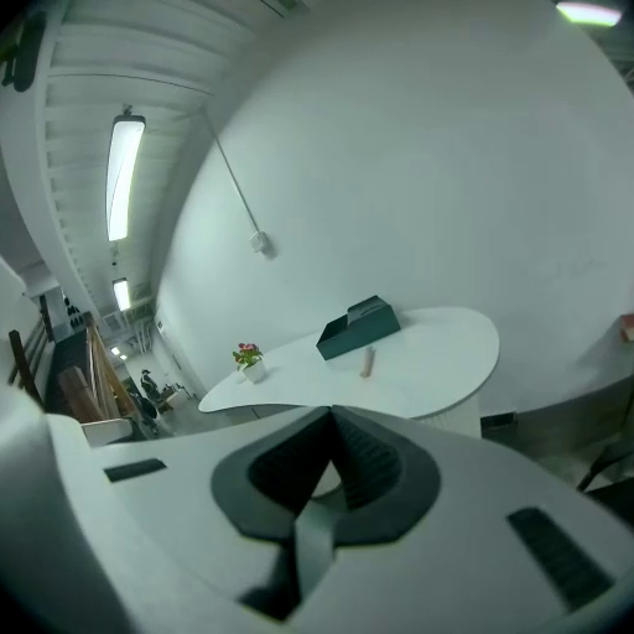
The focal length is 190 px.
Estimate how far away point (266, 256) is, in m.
0.99
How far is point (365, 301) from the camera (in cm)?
75.1
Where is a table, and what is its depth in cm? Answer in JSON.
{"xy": [442, 365], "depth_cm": 29.3}
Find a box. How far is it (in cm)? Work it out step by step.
Pixel: (358, 326)
Opposite edges: (317, 345), (392, 310)
Span in the image = sqrt((392 - 317)^2 + (345 - 310)^2) = 83 px
Physical span ≈ 24.4 cm
Depth = focal length * physical span / span in the image = 190 * 24.4 / 83 = 55.9 cm
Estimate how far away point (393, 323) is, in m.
0.52
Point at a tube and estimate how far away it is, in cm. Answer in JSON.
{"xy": [368, 360], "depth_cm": 44.5}
